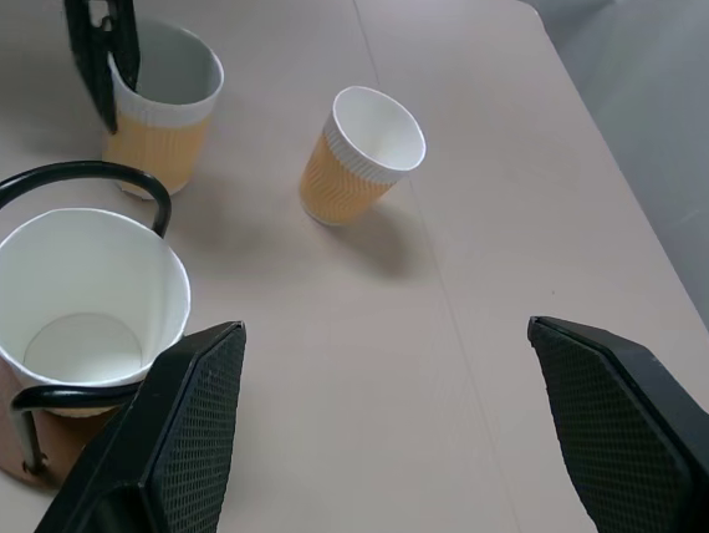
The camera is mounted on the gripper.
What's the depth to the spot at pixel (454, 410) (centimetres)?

35.6 centimetres.

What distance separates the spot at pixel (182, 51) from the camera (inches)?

11.3 inches.

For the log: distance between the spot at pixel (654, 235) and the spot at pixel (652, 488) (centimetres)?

73.2 centimetres.

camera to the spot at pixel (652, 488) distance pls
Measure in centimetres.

6.6 centimetres.

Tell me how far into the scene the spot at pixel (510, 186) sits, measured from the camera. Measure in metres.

0.541 metres.

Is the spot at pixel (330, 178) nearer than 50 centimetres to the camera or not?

Yes.

